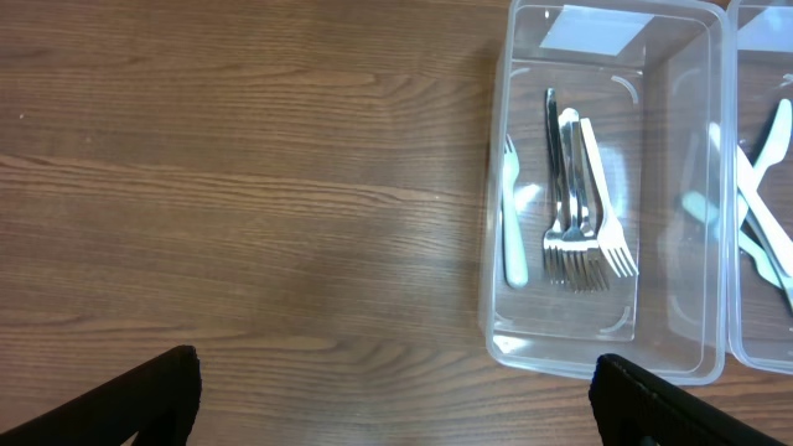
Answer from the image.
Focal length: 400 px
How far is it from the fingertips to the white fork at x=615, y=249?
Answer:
Around 382 mm to the white fork at x=615, y=249.
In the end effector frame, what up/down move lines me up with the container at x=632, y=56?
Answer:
I'd say 47 mm up.
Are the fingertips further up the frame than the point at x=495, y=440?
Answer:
Yep.
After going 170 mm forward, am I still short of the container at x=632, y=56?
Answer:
yep
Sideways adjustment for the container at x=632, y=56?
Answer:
Approximately 241 mm right.
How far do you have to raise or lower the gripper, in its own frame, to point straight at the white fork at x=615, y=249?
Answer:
The gripper should go 130 mm down.
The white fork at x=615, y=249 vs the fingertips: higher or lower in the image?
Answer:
The white fork at x=615, y=249 is higher in the image.
